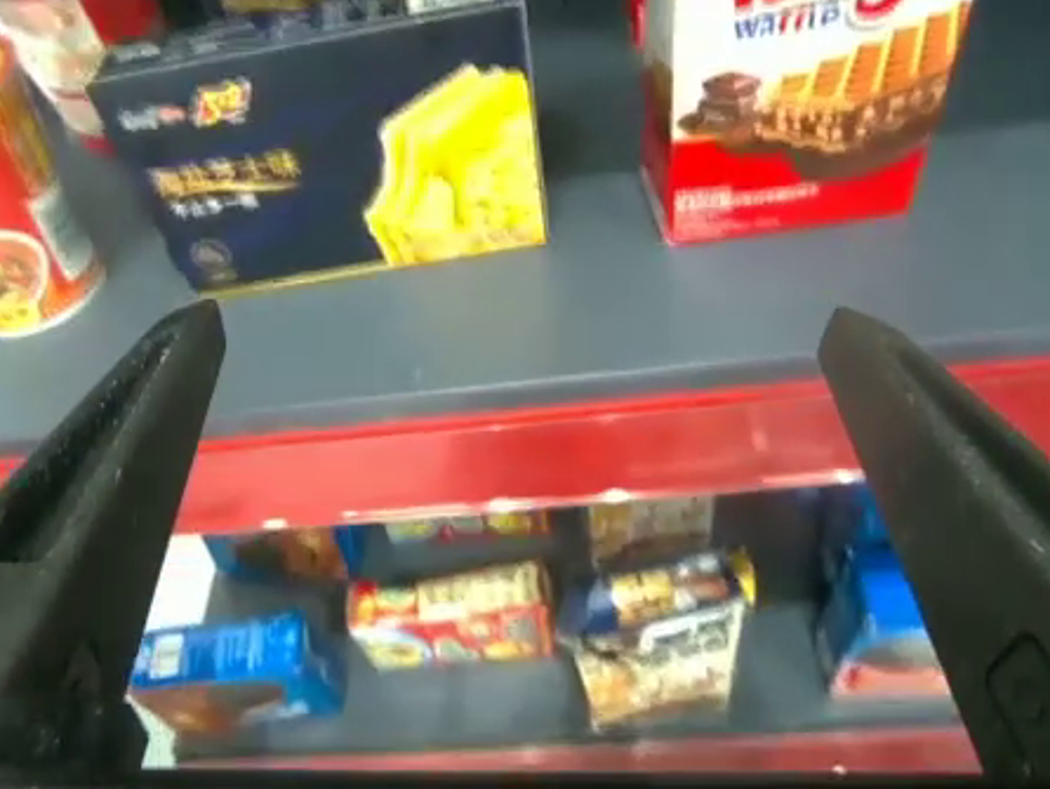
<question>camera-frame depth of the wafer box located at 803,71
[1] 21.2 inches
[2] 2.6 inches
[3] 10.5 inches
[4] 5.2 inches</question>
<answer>3</answer>
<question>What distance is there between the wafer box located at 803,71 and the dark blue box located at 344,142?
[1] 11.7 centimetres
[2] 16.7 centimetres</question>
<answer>2</answer>
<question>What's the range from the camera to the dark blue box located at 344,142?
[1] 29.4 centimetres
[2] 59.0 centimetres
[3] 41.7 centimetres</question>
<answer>1</answer>
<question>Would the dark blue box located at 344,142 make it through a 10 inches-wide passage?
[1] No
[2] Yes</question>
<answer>2</answer>
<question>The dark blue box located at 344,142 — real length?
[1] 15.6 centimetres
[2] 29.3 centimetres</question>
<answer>1</answer>
